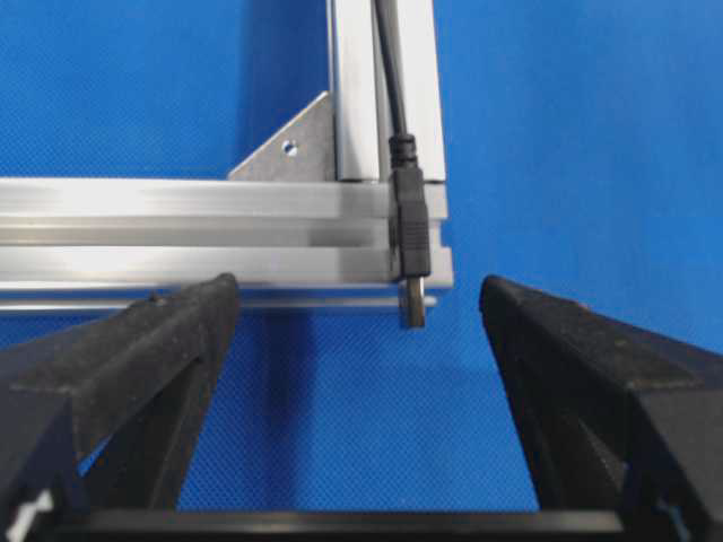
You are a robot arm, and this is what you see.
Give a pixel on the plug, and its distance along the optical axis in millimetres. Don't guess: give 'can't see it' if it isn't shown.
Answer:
(411, 243), 174 mm
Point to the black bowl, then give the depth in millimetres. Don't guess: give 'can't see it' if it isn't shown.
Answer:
can't see it
